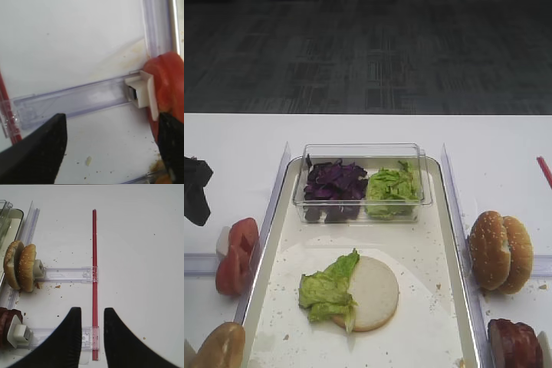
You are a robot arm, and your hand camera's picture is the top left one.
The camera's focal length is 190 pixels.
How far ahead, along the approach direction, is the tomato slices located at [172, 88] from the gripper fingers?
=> 4.2 centimeters.
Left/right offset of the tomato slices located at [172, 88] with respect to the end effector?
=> 5.1 centimeters to the right.
